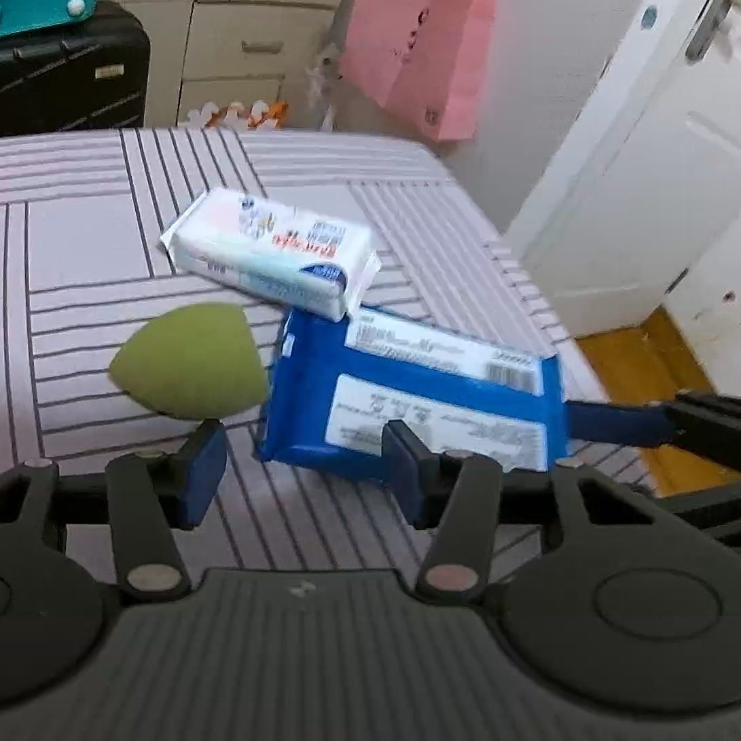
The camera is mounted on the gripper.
[request] Along the camera's axes, how far is it from the blue pack at (403, 396) to the green sponge at (189, 363) in each of left/right, up/down and forward/back? In cm, please. Positive means left and down and forward.
[reply] 7.5, -1.6, -3.0
[request] For moving the white pack at (274, 254) to the blue pack at (403, 396), state the direction in the image: up or down.
[reply] down
[request] in this photo, which way does the blue pack at (403, 396) have to slide to end up at the white pack at (274, 254): right or left?
[reply] left
